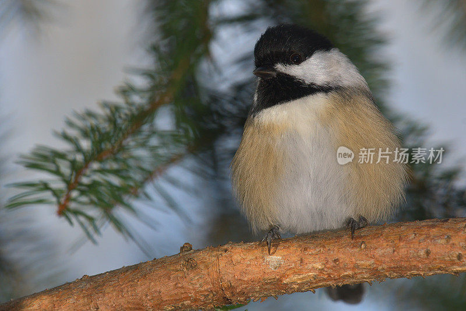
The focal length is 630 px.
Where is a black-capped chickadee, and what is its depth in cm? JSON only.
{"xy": [313, 143], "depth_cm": 21.6}
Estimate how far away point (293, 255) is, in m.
0.188
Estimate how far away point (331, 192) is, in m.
0.223
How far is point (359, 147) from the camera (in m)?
0.218
